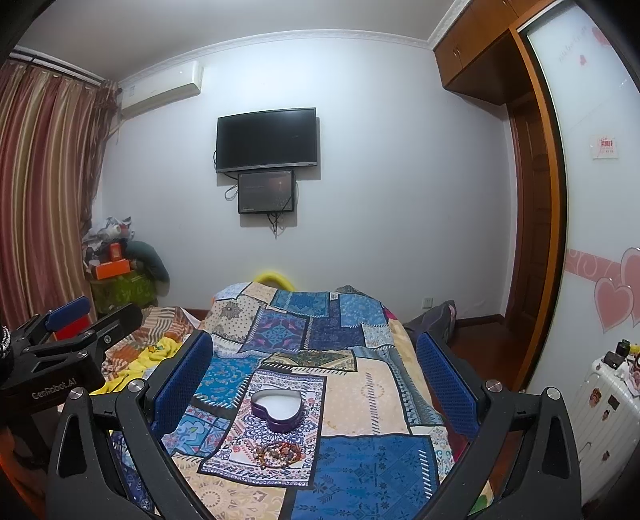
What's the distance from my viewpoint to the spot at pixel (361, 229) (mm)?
Depth: 1739 millimetres.
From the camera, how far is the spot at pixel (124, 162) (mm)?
Around 1678 millimetres.
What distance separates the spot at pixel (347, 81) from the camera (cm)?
The depth is 151 centimetres.
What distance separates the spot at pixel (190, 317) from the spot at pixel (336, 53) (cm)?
218 centimetres or so.
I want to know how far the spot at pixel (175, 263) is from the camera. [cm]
About 184 centimetres from the camera.
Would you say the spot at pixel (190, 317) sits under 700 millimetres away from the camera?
Nope
